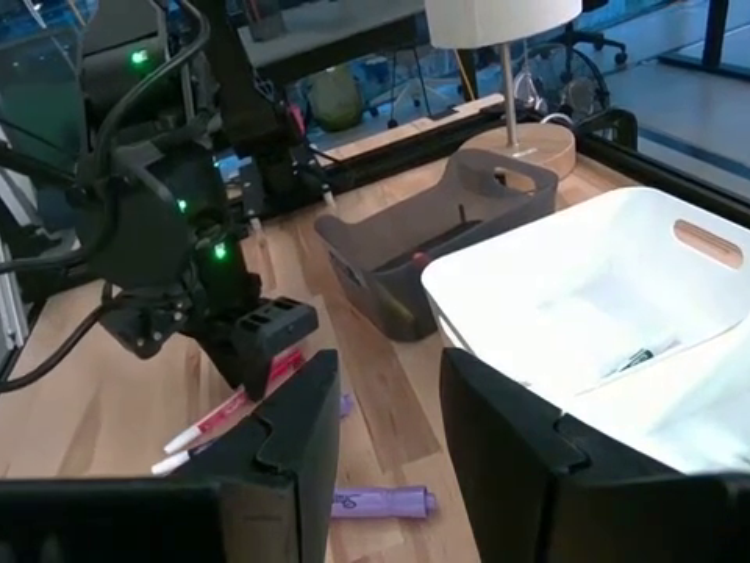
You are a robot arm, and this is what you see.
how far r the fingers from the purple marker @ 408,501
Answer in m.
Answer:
0.225 meters
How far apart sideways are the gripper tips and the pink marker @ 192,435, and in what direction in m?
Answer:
0.135 meters left
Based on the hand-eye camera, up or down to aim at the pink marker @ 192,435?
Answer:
down
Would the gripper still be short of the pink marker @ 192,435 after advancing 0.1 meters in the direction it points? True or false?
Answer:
true
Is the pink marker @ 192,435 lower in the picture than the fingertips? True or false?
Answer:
true
